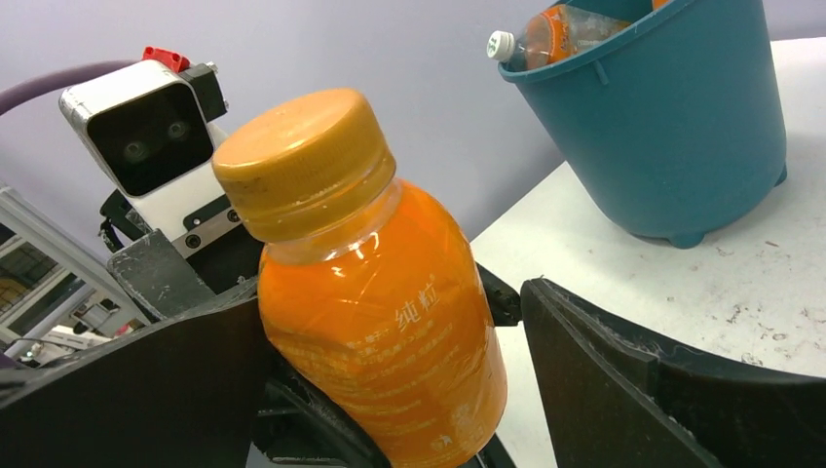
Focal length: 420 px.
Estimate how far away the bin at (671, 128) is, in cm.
41.0
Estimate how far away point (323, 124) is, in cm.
9.0
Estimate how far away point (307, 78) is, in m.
0.65
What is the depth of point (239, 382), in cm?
11.0
